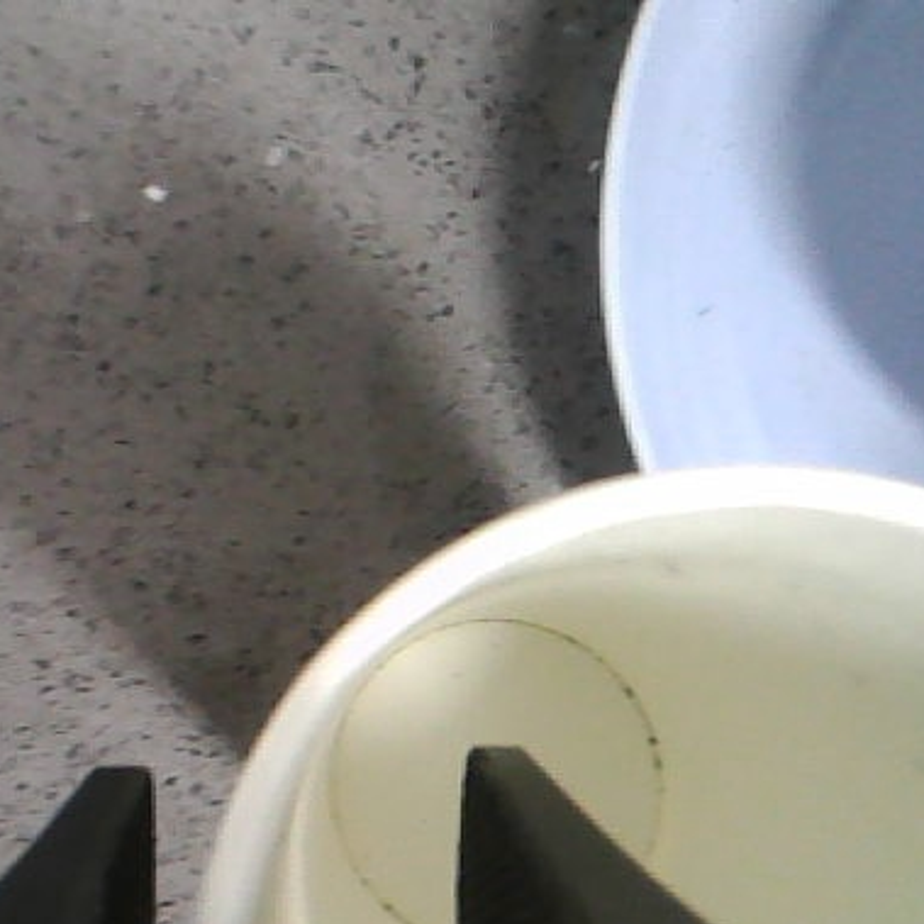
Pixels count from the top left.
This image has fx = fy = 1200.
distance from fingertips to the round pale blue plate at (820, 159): 16 centimeters
